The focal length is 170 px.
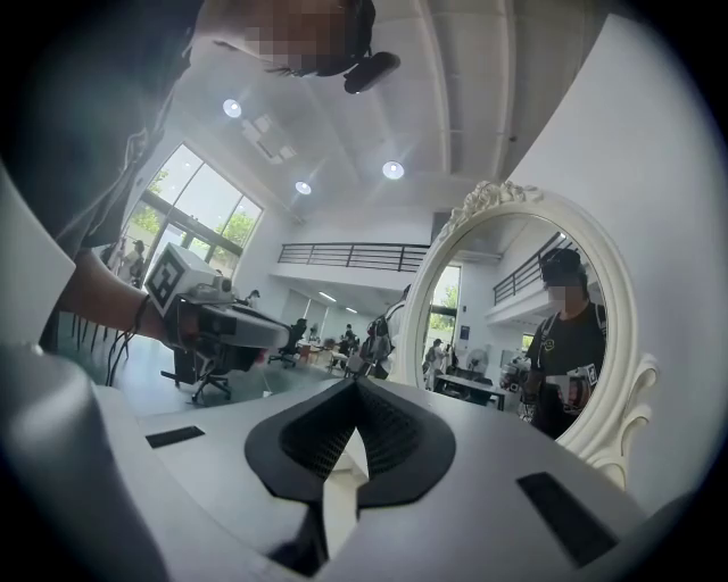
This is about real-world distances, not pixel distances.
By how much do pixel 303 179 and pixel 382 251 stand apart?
3562 mm

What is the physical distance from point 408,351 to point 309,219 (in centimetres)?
700.9

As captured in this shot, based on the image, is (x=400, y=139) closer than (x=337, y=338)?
Yes

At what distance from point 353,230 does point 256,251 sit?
134.11 inches

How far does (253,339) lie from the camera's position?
174mm

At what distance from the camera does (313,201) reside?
18.623 ft

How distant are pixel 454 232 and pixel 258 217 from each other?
21.932 feet

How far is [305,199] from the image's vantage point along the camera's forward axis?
559.9cm

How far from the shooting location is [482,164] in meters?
3.58

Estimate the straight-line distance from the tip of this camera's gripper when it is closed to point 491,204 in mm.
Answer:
518

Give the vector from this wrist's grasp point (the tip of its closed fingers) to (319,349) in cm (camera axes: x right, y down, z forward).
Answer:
(-138.7, 186.0, 492.6)

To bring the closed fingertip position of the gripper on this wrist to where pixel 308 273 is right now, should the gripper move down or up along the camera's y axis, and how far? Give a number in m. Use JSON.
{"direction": "up", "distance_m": 0.541}

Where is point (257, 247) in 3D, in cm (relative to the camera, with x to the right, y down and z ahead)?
(-365.0, -142.3, 520.2)

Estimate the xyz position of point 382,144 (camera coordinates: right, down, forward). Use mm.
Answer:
(511, -3850, 3727)

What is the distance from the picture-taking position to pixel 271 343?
181 millimetres

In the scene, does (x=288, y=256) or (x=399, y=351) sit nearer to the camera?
(x=399, y=351)

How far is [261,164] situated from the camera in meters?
4.13

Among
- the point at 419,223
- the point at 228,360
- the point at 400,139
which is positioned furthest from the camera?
the point at 419,223

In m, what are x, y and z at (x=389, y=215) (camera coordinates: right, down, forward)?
(0.871, -2.463, 5.404)

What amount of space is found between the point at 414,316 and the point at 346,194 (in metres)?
5.83

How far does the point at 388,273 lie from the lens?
15.152 ft

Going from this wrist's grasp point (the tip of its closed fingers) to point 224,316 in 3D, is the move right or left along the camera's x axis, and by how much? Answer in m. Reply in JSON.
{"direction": "left", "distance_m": 0.153}

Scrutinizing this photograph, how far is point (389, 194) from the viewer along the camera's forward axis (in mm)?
5062

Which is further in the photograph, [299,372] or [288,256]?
[288,256]

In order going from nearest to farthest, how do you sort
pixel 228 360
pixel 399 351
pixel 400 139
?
pixel 228 360, pixel 399 351, pixel 400 139

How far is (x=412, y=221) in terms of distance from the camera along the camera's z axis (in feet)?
16.52

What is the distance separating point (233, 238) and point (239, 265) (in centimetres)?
93.8
